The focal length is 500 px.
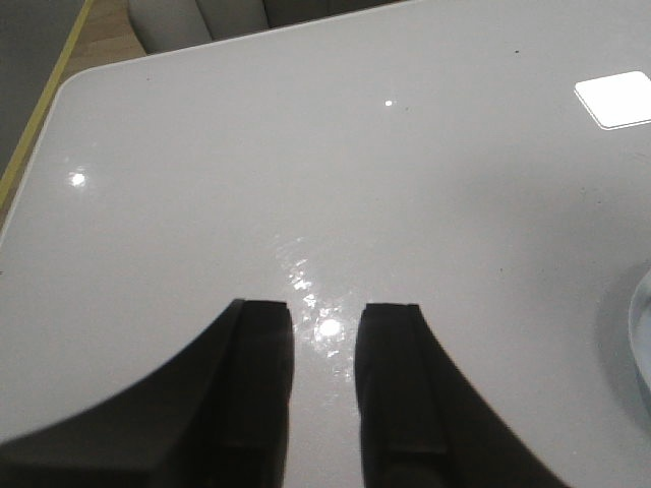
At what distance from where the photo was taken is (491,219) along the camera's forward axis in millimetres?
456

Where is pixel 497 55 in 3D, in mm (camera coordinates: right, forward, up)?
(209, 612, 202)

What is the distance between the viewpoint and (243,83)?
2.179ft

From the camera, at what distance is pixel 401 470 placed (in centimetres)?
6.9

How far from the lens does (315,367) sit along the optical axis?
0.392 m

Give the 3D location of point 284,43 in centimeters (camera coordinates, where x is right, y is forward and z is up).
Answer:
(-6.0, 71.4, 25.4)

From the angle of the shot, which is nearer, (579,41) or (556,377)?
(556,377)

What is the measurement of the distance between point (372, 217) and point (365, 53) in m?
0.287

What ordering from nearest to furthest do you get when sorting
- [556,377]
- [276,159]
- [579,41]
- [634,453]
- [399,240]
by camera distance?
[634,453] → [556,377] → [399,240] → [276,159] → [579,41]

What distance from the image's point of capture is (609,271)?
0.403 metres

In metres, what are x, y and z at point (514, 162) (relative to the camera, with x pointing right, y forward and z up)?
(0.186, 0.496, 0.059)

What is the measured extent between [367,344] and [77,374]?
1.315 feet

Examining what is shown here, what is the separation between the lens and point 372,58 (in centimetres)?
65.3

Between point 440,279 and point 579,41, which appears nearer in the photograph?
point 440,279

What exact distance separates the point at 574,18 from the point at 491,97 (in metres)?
0.186

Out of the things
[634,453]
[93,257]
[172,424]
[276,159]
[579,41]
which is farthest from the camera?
[579,41]

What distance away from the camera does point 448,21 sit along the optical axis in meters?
0.679

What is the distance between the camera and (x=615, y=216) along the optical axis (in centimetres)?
43.6

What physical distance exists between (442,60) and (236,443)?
615 millimetres

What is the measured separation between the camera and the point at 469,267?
0.426 m

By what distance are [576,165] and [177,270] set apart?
39.4 cm

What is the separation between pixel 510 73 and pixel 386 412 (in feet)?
1.911

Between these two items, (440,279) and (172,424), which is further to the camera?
(440,279)
